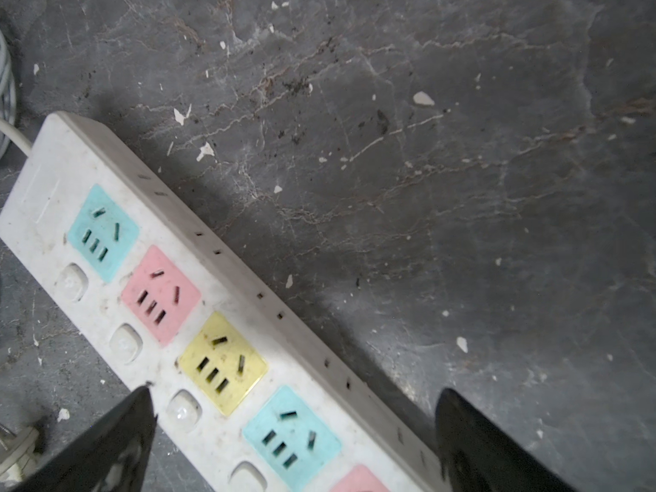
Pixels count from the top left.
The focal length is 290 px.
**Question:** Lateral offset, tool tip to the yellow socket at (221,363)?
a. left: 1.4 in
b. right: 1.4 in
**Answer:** a. left: 1.4 in

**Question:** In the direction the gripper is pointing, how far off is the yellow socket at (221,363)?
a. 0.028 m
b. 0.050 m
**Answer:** a. 0.028 m

